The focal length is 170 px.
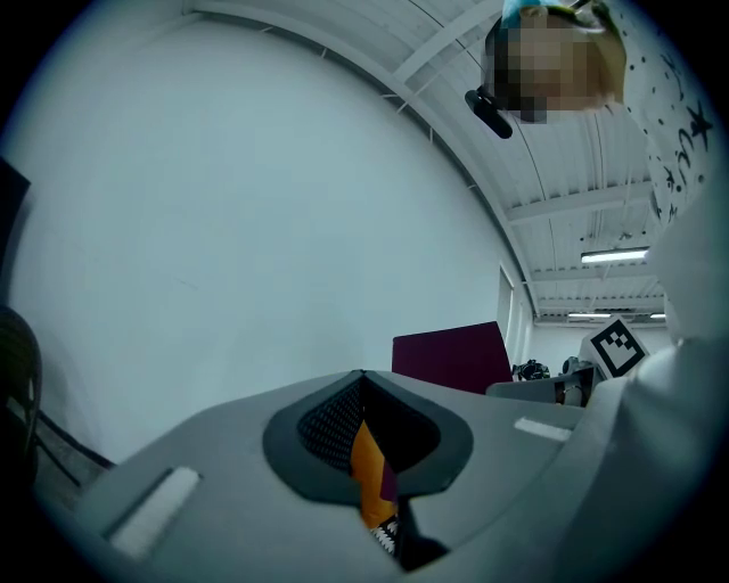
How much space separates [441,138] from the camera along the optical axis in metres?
1.121

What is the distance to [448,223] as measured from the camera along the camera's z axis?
112.8cm

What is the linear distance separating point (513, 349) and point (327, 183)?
404.4 centimetres

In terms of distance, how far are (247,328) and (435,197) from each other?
1308mm

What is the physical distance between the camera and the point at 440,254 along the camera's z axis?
41.16 inches

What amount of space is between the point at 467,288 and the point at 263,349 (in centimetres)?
138.5

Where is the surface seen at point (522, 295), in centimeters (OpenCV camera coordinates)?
(332.1, 12.7, 284.2)

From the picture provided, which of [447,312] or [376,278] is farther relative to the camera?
[447,312]

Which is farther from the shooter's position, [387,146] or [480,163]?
[480,163]

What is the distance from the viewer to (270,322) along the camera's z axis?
1.723 feet

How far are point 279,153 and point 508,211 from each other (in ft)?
7.645

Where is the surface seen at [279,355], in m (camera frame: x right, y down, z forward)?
(-0.286, 0.227, 0.532)

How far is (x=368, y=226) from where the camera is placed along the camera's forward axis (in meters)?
0.754

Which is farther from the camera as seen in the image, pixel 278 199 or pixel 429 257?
pixel 429 257

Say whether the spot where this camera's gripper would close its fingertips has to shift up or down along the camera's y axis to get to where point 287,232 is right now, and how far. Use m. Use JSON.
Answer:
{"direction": "up", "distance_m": 0.255}

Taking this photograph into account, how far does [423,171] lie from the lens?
102.1 cm

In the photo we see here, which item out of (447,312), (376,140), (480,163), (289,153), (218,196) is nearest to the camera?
(218,196)

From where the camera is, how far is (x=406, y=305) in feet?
2.819

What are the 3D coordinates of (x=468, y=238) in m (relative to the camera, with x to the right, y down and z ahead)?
(0.897, -0.435, 1.301)

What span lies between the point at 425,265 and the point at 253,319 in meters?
0.882

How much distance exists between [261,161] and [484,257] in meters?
1.878

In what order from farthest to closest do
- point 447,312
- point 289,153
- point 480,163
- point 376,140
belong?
point 480,163 → point 447,312 → point 376,140 → point 289,153

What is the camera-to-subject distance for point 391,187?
84.4 centimetres

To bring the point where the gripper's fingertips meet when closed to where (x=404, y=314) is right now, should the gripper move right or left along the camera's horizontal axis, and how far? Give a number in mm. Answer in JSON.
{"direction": "right", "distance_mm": 203}

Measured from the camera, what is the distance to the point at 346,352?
67.1 centimetres

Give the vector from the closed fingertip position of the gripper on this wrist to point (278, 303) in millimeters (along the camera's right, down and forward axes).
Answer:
(-293, -6, 433)

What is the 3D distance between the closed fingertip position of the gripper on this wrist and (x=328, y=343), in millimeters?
562
